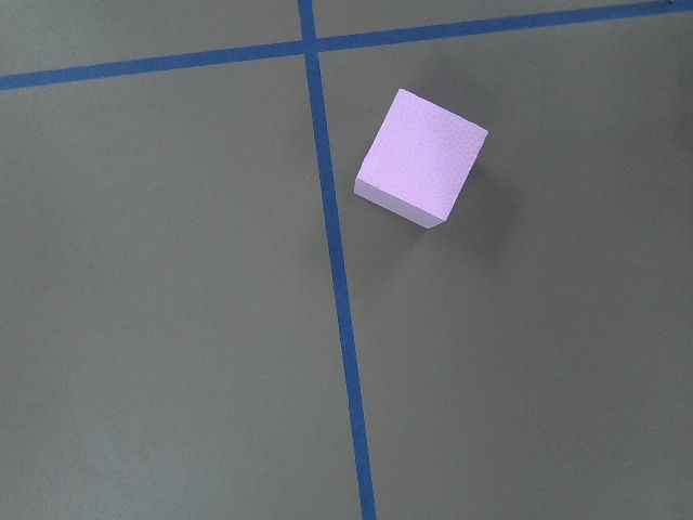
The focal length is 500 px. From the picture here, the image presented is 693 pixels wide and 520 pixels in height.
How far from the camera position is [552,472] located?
36.8 centimetres

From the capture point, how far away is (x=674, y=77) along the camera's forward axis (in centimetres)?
36.9

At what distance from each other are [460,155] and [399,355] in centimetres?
15.1

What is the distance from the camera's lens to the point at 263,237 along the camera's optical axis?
0.365 meters

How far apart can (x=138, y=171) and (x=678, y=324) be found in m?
0.410

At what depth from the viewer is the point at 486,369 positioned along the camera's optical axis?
36.7 cm

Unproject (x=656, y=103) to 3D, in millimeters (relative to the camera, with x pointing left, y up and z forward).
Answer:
(-229, 117, 369)

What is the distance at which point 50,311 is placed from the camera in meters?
0.362

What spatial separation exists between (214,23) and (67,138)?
135 millimetres

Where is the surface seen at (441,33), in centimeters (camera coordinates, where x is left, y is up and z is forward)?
(-6.9, 16.7, 36.6)

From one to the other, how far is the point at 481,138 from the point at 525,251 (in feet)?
0.352

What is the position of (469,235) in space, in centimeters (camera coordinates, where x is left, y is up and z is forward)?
(-9.0, 1.9, 36.7)

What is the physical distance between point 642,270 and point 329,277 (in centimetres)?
23.0

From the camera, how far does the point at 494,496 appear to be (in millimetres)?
367

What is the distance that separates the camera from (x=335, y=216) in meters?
0.365

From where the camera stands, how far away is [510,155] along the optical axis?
36.8 centimetres

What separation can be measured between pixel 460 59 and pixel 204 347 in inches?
11.05

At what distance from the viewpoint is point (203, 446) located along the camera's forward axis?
36.4 centimetres
